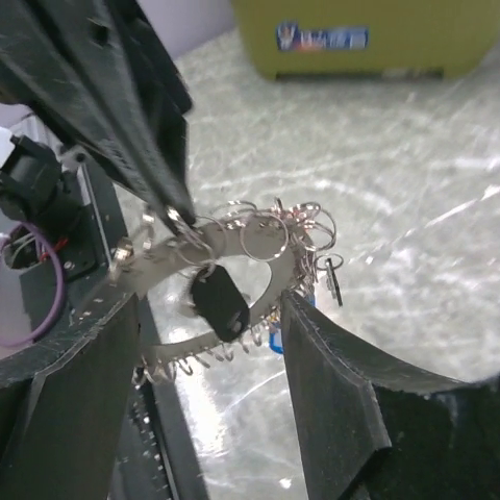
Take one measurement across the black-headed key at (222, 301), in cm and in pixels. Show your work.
Physical size ≈ 2.0 cm
Edge pixels: (200, 316), (238, 291)
Size in pixels = √((238 - 200)² + (316 - 291)²) = 45 px
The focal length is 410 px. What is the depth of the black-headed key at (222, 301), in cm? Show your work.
Depth = focal length · physical size / size in pixels = 410 · 2.0 / 45 = 18.2 cm
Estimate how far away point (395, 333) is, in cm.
41.4
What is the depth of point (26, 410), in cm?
6.6
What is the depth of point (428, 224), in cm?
46.2
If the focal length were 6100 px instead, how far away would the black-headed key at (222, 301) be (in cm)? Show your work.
Depth = focal length · physical size / size in pixels = 6100 · 2.0 / 45 = 271.1 cm
